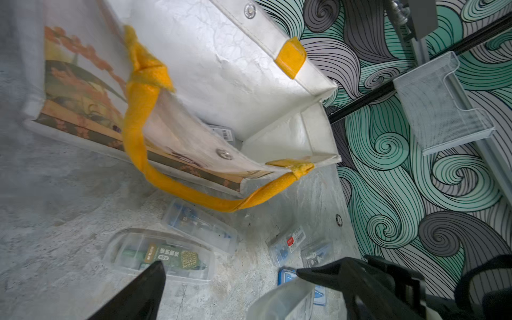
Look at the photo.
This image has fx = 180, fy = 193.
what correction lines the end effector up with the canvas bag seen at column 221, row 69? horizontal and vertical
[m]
Left 0.042 meters, then up 0.084 meters.
